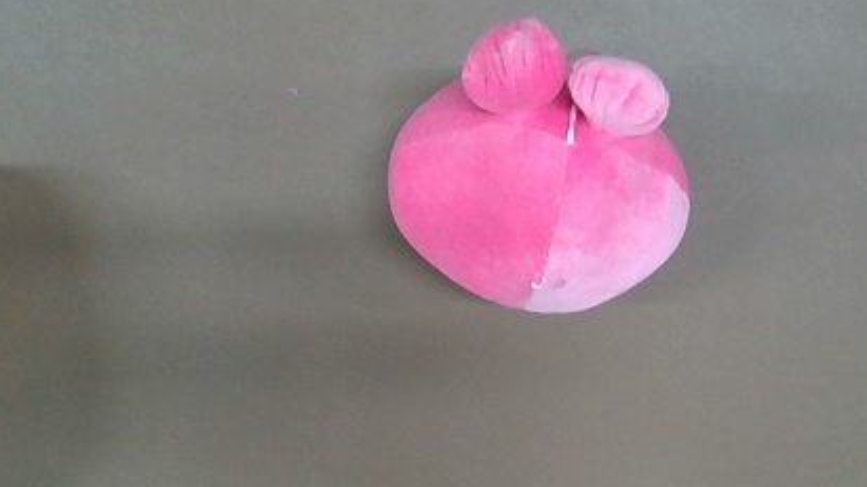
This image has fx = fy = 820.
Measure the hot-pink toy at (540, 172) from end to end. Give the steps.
True size: about 17.8 cm
Endpoints: (412, 118), (682, 232)
Size in pixels = sqrt((682 - 412)^2 + (232 - 118)^2) = 293 px
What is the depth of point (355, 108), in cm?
58.8
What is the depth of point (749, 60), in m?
0.579
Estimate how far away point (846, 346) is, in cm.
60.9
